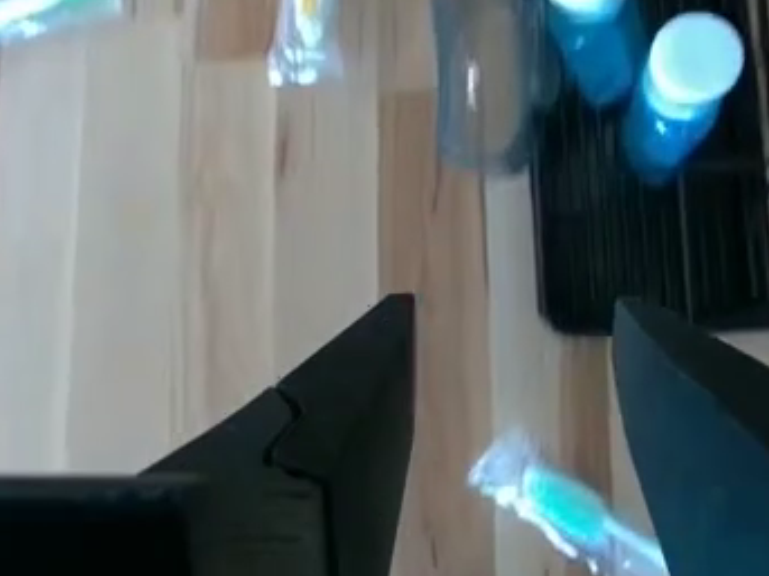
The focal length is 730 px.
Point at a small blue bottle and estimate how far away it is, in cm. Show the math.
Position in the image: (698, 50)
Opposite edges: (642, 79), (716, 116)
Size in the image = √((716 - 642)² + (116 - 79)²) = 83 px
Actual size ≈ 2.2 cm
Distance from the camera = focal length × actual size / size in the image = 730 × 2.2 / 83 = 19.3 cm
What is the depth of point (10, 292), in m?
0.316
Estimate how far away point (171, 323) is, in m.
0.302
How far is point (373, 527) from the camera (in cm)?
7.7
